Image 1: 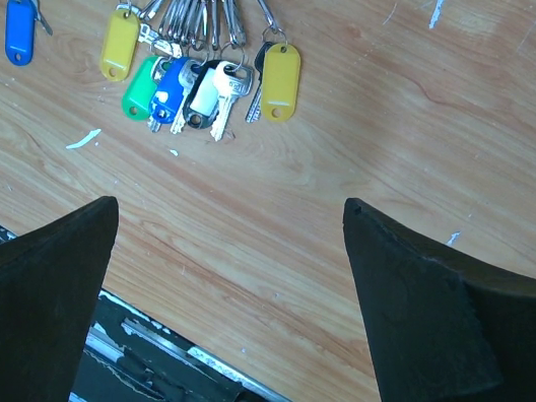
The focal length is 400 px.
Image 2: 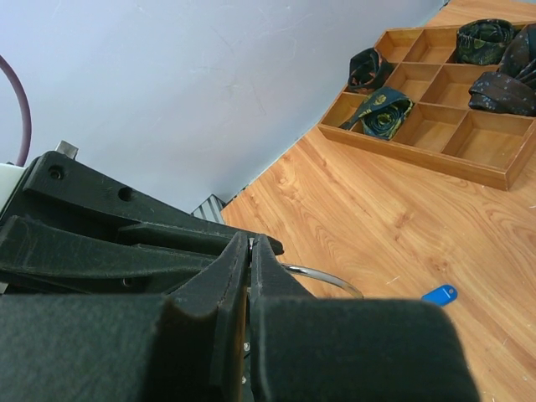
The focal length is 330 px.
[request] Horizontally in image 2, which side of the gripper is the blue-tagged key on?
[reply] right
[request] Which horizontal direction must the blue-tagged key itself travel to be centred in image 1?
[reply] right
